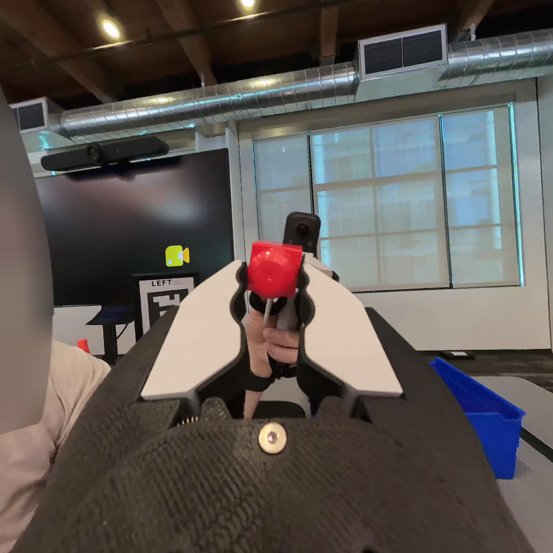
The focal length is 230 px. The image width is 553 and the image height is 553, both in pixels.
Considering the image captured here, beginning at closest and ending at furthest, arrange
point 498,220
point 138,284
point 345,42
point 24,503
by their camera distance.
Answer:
point 24,503
point 138,284
point 345,42
point 498,220

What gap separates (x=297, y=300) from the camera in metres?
0.230

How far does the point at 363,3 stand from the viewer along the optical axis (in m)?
2.083

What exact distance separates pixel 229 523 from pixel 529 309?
148.32 inches

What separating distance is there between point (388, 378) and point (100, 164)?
2.006m

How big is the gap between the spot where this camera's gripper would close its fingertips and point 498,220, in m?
3.632

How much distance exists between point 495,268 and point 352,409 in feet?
11.800

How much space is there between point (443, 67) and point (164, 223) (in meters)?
2.530

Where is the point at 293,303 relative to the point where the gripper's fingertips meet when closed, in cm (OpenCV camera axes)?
(2.0, 3.5, 9.7)

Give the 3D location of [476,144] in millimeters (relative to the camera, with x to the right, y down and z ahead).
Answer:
(2313, -1521, 2679)

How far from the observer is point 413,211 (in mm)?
2787

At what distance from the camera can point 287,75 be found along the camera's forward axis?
2.152 meters

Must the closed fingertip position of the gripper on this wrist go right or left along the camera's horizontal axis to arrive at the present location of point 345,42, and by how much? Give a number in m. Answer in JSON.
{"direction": "right", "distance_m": 0.717}

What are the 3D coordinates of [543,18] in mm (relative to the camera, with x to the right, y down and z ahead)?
(2560, -2480, 2228)

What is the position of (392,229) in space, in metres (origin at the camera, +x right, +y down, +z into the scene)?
(1.410, -0.576, 2.821)

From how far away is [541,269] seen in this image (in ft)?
8.329

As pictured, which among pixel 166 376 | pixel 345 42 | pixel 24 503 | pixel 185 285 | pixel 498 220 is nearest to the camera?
pixel 166 376

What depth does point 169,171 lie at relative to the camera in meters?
1.516

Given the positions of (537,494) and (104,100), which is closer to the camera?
(537,494)

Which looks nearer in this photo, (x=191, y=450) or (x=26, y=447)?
(x=191, y=450)

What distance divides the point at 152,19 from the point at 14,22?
1.034 meters

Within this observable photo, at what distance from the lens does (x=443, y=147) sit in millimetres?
2726

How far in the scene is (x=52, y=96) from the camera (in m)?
2.838

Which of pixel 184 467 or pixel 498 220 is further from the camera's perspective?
pixel 498 220

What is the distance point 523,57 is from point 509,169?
1114 millimetres

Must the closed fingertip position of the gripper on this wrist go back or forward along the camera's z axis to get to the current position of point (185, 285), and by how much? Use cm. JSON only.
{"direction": "forward", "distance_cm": 77.8}

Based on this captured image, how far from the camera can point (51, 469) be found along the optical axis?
32.0 centimetres
